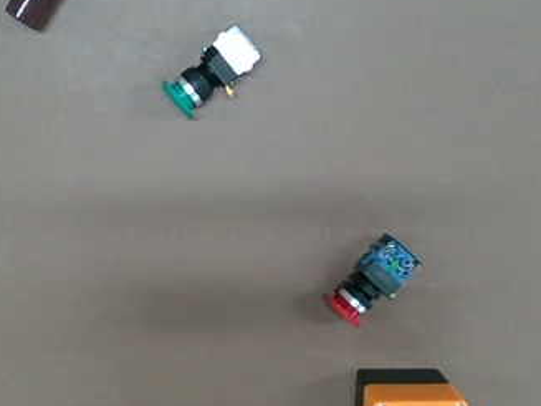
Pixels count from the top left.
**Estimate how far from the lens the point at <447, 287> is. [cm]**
Approximately 58 cm.

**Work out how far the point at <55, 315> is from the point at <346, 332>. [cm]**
~26 cm

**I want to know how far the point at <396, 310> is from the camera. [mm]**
Depth: 583 mm.

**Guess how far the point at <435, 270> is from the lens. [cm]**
I'd say 58 cm.

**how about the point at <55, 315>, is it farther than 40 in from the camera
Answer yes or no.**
no

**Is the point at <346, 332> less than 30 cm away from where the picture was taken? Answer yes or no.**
no

